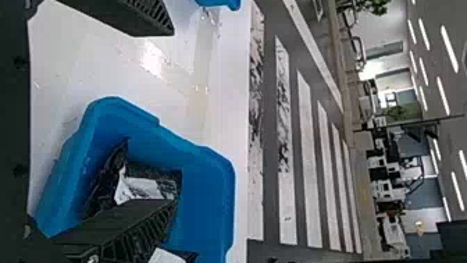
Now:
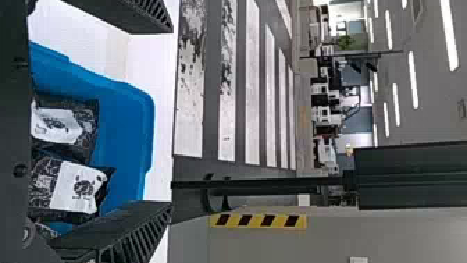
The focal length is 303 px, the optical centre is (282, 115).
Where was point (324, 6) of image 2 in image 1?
[371, 80]
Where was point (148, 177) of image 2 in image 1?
[228, 257]
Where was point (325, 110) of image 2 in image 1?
[386, 184]
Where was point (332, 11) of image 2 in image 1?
[380, 84]
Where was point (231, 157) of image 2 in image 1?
[293, 240]
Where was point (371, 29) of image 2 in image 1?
[423, 97]
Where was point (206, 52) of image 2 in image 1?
[263, 130]
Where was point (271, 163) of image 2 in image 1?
[335, 246]
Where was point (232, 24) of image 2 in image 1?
[286, 103]
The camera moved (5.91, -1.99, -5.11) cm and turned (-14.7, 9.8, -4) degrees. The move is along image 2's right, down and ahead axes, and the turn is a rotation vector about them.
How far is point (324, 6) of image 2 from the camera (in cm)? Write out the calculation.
In image 1: (371, 80)
Lens distortion: small
Without the rotation = (371, 80) rotated by (14.7, -9.8, 4) degrees = (325, 5)
Disparity in x = 325 − 324 = 1 px, too small to triangulate
Estimated depth ≈ 960.5 cm
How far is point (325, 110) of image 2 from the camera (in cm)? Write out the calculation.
In image 1: (386, 184)
Lens distortion: small
Without the rotation = (386, 184) rotated by (14.7, -9.8, 4) degrees = (327, 109)
Disparity in x = 327 − 325 = 2 px, too small to triangulate
Estimated depth ≈ 975.8 cm
